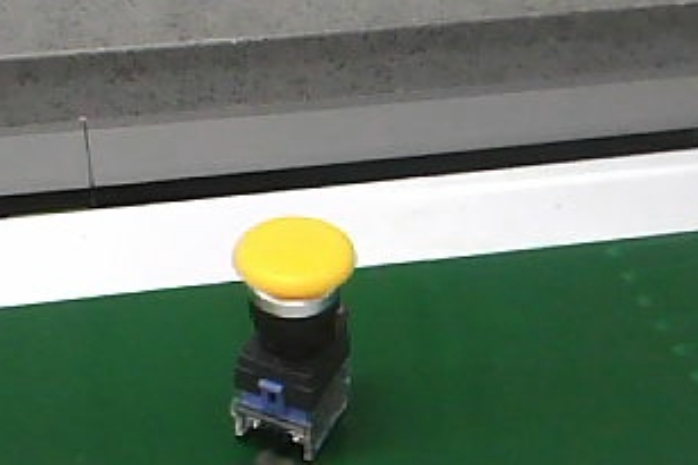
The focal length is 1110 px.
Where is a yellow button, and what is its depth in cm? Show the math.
Position in the image: (286, 259)
Edge pixels: (234, 258), (354, 258)
Size in pixels = 354 - 234 = 120 px
Real size: about 3.6 cm
Distance = focal length * real size / size in pixels = 1110 * 3.6 / 120 = 33.3 cm
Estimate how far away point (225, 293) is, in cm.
44.4
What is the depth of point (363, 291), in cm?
44.3
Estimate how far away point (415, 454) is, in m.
0.372
